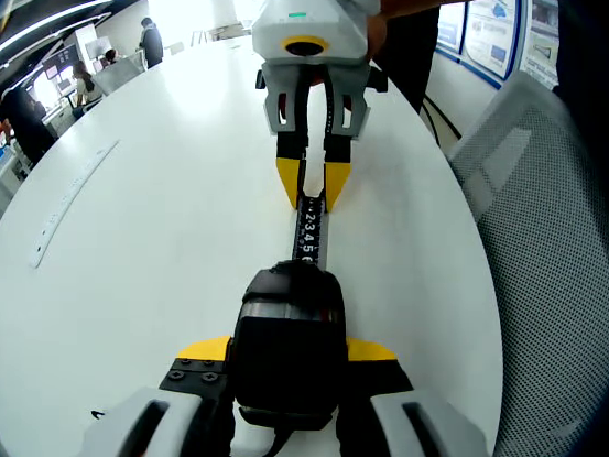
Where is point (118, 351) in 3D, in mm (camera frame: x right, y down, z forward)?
(-155, 103, 127)

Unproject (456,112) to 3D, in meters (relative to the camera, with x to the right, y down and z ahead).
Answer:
(1.375, -1.044, 1.574)

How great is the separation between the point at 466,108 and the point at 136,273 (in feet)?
7.31

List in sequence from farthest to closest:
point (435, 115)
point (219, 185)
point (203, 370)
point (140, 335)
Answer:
point (435, 115) > point (219, 185) > point (140, 335) > point (203, 370)

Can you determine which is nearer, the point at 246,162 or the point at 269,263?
the point at 269,263

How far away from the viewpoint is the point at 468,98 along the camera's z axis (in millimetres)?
1337

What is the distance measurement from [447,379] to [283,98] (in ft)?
0.85

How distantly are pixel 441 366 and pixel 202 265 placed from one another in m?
0.21

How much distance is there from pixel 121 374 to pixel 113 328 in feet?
0.14

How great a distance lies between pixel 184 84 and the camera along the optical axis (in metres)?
0.50

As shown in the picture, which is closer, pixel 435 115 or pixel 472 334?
pixel 472 334

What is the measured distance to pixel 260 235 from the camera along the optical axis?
0.650 ft

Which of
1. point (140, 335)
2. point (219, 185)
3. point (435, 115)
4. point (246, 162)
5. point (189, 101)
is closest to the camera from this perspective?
point (140, 335)

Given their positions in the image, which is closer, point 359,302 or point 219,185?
point 359,302

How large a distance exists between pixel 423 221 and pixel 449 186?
81mm

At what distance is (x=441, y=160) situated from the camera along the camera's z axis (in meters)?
0.27

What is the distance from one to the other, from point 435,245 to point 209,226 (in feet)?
0.69

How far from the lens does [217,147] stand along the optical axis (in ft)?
0.93

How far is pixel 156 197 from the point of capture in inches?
9.00

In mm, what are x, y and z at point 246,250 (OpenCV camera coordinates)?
(-49, 18, 189)

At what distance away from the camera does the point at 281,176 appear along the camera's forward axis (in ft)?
0.64

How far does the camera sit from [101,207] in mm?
224

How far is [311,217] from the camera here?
0.20m
